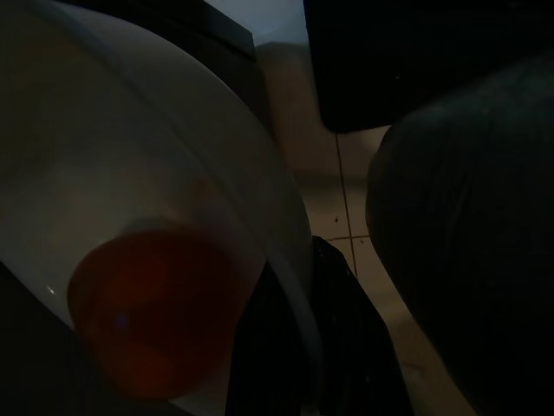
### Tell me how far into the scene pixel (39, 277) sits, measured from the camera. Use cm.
17.5 cm

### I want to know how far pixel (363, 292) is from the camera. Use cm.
7.4 cm

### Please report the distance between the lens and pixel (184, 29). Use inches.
17.1 in

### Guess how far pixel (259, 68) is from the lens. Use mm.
650 mm

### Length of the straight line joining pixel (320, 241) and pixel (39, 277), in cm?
15.8 cm

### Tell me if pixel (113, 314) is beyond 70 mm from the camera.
yep

